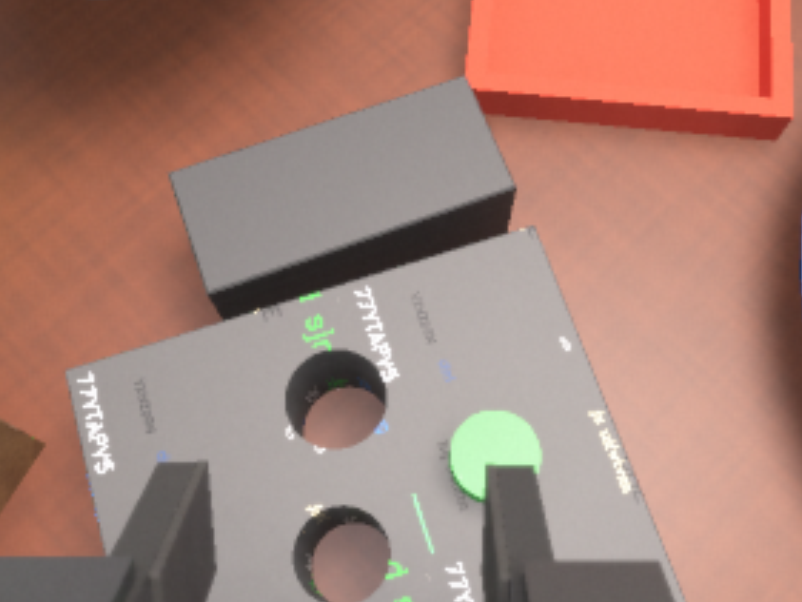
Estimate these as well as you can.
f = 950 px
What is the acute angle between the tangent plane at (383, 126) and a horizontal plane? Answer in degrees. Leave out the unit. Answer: 0
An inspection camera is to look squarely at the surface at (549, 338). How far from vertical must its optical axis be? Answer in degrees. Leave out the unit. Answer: 0
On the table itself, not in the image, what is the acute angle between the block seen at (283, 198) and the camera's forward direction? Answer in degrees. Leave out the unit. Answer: 73
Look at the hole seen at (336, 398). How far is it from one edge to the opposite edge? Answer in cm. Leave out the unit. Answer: 2.3
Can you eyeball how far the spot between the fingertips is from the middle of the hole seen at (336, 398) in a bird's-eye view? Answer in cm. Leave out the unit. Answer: 3.6
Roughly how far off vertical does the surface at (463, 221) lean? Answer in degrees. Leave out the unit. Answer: 1
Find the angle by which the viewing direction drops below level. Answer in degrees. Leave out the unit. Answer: 71
